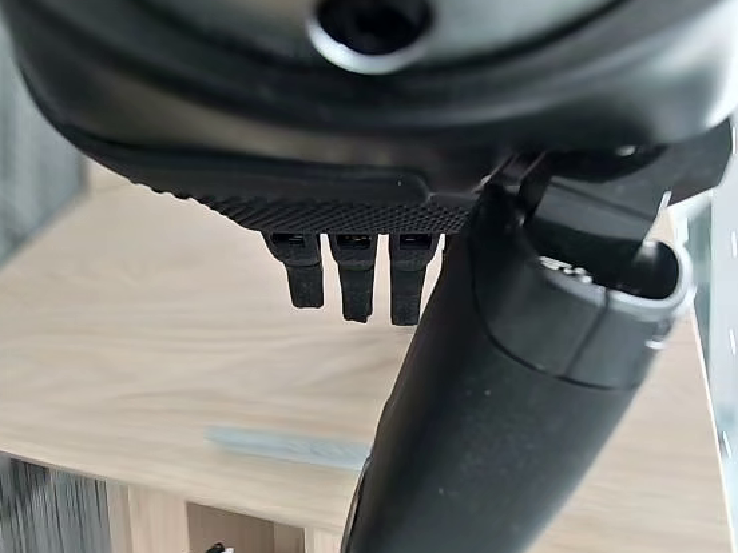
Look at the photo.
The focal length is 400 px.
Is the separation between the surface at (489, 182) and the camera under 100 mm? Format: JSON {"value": true}
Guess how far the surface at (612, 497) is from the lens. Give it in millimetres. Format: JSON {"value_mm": 155}
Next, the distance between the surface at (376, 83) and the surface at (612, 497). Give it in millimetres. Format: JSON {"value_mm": 184}
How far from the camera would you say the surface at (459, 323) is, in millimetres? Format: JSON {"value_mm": 60}
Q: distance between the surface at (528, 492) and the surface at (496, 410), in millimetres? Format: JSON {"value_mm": 17}
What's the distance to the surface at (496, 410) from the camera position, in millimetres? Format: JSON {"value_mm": 59}
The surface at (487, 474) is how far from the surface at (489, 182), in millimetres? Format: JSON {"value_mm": 47}
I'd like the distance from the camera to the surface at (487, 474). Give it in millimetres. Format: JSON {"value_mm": 63}
